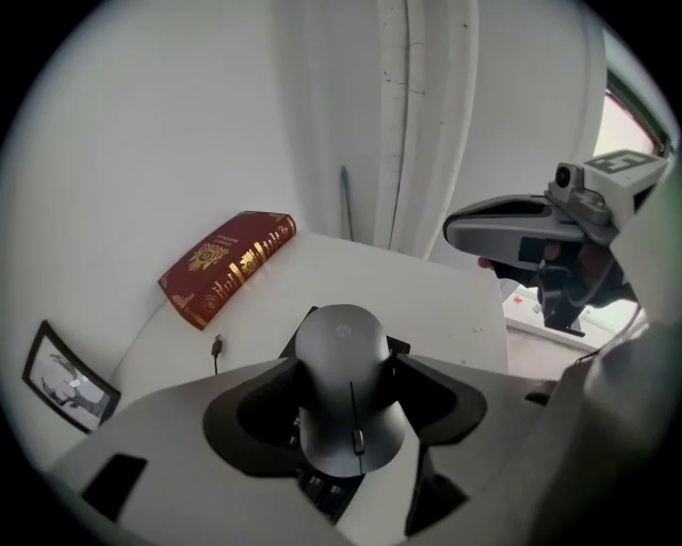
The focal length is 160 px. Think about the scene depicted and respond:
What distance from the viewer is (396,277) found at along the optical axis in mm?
246

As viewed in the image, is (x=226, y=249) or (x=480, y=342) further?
(x=226, y=249)

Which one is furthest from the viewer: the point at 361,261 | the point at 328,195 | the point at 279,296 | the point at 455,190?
the point at 328,195

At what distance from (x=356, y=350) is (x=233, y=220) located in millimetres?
412

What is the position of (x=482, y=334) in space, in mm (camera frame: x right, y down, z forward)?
(182, 77, 167)

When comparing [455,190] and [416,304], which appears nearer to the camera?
[416,304]

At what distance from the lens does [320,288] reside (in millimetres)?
243

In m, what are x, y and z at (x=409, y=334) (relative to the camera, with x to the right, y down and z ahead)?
(0.081, 0.071, 0.182)

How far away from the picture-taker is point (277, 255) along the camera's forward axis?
305 mm

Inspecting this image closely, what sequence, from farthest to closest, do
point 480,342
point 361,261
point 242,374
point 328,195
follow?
point 328,195 > point 361,261 > point 480,342 > point 242,374

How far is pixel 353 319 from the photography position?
111 mm

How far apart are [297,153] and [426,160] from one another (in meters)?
0.419

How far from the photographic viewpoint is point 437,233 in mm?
546

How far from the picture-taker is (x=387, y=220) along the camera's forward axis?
59.9 cm

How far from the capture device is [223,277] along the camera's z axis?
21.7cm

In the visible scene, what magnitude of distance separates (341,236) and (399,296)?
80.3 cm

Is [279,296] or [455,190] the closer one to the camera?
[279,296]

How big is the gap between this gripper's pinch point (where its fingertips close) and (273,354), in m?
0.123

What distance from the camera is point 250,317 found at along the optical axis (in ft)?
0.701

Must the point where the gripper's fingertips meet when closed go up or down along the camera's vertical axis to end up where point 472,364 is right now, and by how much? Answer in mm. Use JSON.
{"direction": "down", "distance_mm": 50}

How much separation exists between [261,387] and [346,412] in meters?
0.056

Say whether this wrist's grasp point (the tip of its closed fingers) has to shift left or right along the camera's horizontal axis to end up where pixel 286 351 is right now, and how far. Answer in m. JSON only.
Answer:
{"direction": "left", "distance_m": 0.071}

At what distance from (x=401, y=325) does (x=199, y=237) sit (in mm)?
438

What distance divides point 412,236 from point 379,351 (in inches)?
23.69

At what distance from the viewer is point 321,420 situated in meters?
0.082

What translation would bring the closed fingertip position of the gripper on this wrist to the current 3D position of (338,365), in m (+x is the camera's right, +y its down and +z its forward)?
(-0.011, 0.004, -0.014)

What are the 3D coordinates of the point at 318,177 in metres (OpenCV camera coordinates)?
(-0.105, -0.407, 0.598)
